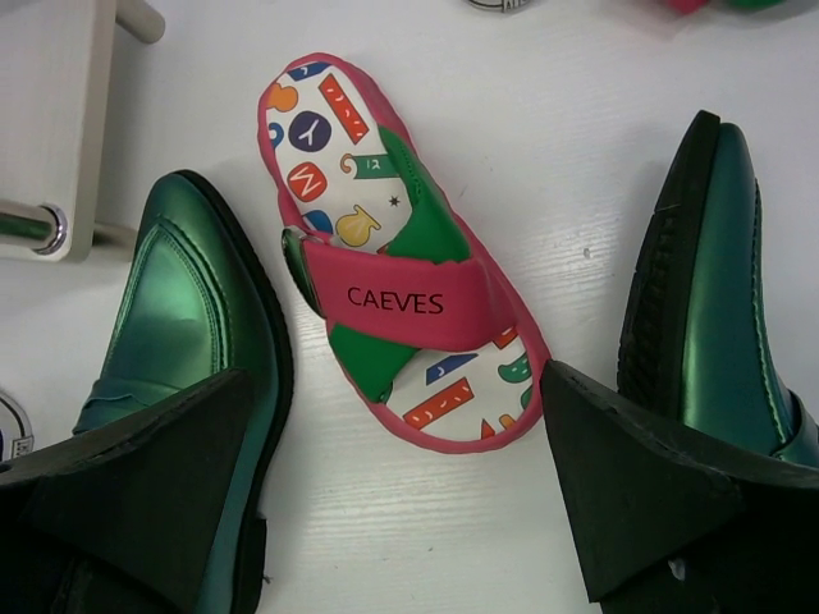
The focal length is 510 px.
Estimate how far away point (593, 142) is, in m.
0.296
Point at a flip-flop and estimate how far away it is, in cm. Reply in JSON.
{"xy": [437, 342], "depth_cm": 23.1}
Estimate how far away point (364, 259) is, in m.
0.227
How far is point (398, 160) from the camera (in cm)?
26.0
